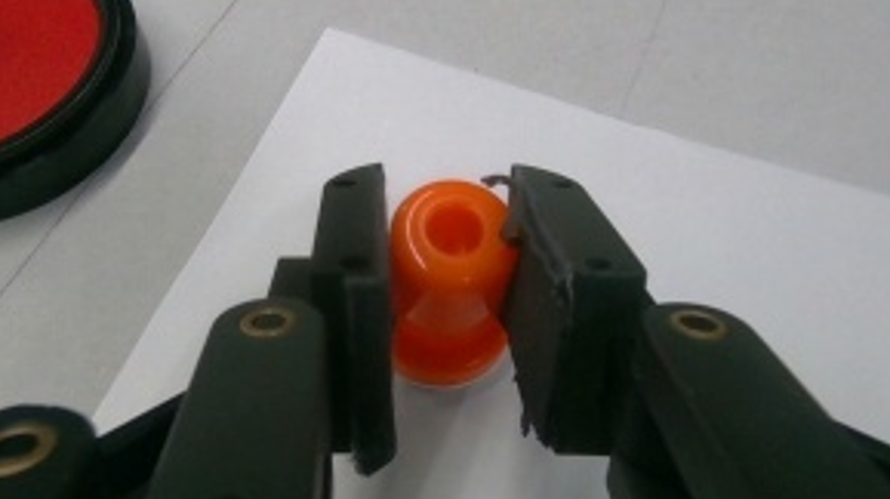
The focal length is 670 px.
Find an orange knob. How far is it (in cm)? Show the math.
Pixel: (451, 257)
Edge pixels: (454, 183), (454, 383)
Apparent size = 383 - 183 = 200 px
Physical size ≈ 3.2 cm
Depth = focal length × physical size / apparent size = 670 × 3.2 / 200 = 10.7 cm
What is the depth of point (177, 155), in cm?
13.6
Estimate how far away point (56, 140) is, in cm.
12.3
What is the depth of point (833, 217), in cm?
13.0
